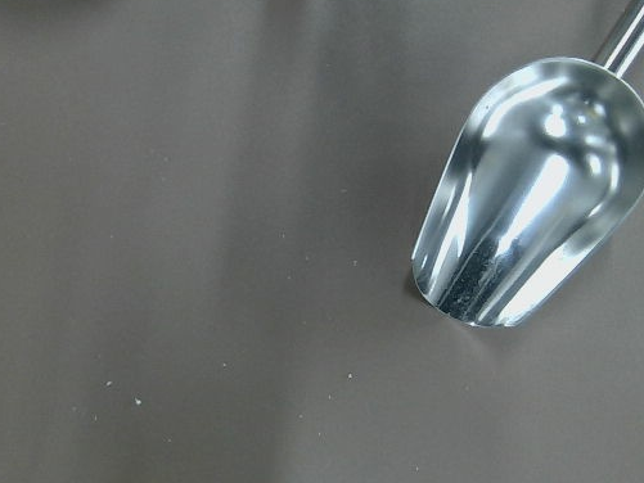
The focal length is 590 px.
[INFO] metal scoop pixel: [534, 194]
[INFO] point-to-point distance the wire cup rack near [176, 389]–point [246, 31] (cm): Not in this picture
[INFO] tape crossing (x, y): Not visible
